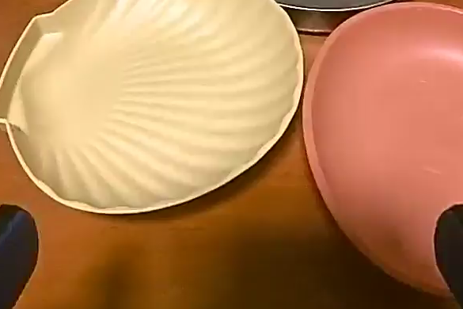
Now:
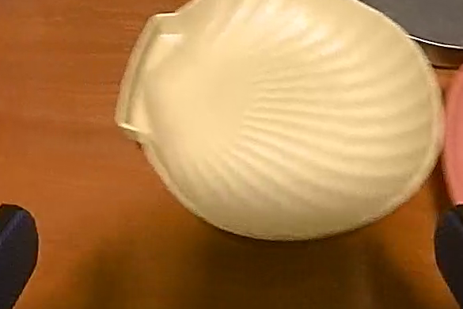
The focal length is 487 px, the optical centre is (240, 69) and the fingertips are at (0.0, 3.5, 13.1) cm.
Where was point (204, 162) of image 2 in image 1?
[73, 148]
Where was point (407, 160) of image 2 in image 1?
[270, 128]
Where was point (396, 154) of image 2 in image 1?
[262, 124]
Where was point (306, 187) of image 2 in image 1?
[168, 164]
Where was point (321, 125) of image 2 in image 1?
[189, 103]
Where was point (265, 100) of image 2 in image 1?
[138, 84]
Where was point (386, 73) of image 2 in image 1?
[258, 45]
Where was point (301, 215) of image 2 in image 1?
[155, 189]
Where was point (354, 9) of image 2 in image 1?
out of view
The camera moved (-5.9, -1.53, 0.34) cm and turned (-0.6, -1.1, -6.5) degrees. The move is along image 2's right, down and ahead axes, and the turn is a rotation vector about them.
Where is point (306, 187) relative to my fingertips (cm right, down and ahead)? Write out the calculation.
In image 1: (168, 164)
Lens distortion: small
With the camera's turn undone = (168, 164) rotated by (0.6, 1.1, 6.5) degrees = (168, 150)
Parallax in x = 168 − 306 = -138 px
Pixels from centre = 168 − 240 = -72 px
Depth = (focal length × move right − pixels from centre × move ahead) / parallax = (487 × (-5.9) − (-72) × 0.34) / (-138) = (-2873.3 − (-24.48)) / (-138) = -2848.82 / (-138) = 20.6 cm
Right of the camera = (x − centre x) × depth / focal length = (306 − 240) × 20.6 / 487 = 2.8 cm
Down from the camera = (y − centre y) × depth / focal length = (187 − 69) × 20.6 / 487 = 5.0 cm
From the fingertips = (right, down, depth) − fingertips = (2.8, 5.0, 20.6) − (0.0, 3.5, 13.1) = (2.8, 1.5, 7.5) cm
Between the fingers? no
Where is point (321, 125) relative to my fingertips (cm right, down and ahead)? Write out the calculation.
In image 1: (189, 103)
Lens distortion: small
With the camera's turn undone = (189, 103) rotated by (0.6, 1.1, 6.5) degrees = (195, 92)
Parallax in x = 195 − 321 = -126 px
Pixels from centre = 195 − 240 = -45 px
Depth = (focal length × move right − pixels from centre × move ahead) / parallax = (487 × (-5.9) − (-45) × 0.34) / (-126) = (-2873.3 − (-15.3)) / (-126) = -2858 / (-126) = 22.7 cm
Right of the camera = (x − centre x) × depth / focal length = (321 − 240) × 22.7 / 487 = 3.8 cm
Down from the camera = (y − centre y) × depth / focal length = (125 − 69) × 22.7 / 487 = 2.6 cm
From the fingertips = (right, down, depth) − fingertips = (3.8, 2.6, 22.7) − (0.0, 3.5, 13.1) = (3.8, -0.9, 9.6) cm
Between the fingers? no
